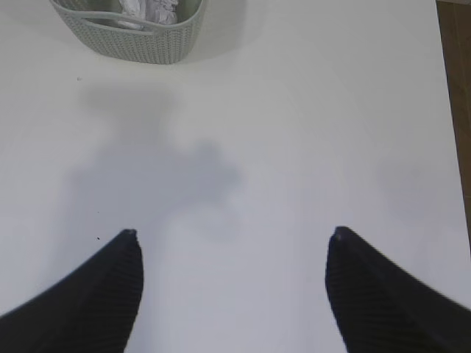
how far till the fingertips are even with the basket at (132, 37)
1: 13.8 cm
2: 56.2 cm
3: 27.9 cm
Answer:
3: 27.9 cm
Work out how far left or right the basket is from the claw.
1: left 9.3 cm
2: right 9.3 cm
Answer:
1: left 9.3 cm
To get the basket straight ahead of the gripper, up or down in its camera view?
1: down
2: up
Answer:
2: up
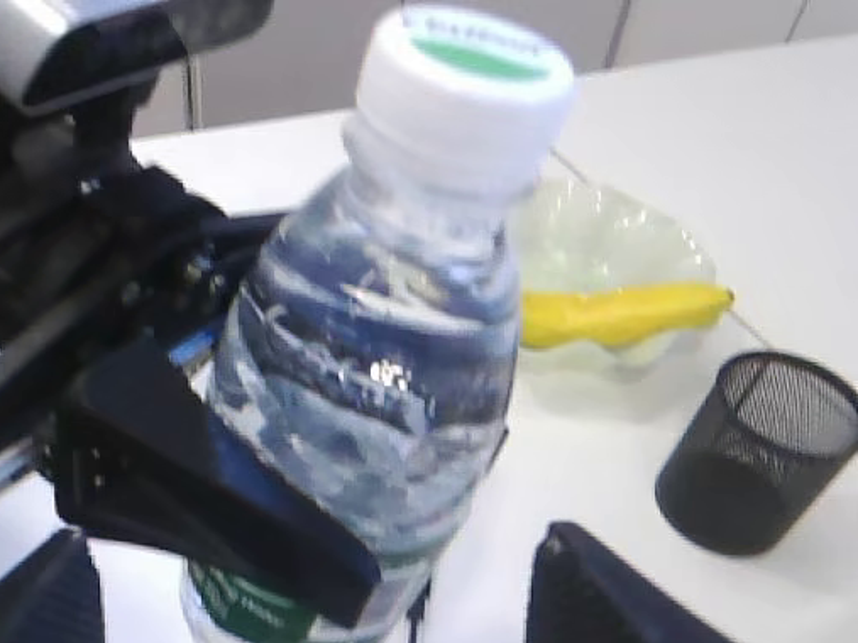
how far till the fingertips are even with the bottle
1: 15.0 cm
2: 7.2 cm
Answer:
2: 7.2 cm
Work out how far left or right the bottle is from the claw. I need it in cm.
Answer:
right 1.5 cm
